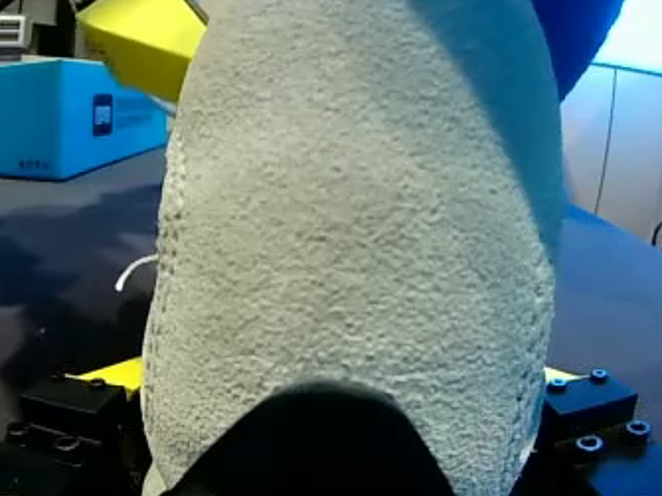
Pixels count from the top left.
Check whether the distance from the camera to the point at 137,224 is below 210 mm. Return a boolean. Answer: false
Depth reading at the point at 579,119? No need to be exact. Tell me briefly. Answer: 1999 mm or so.
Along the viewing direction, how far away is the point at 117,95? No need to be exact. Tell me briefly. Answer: Approximately 511 mm.
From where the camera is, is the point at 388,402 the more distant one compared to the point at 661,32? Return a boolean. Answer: false
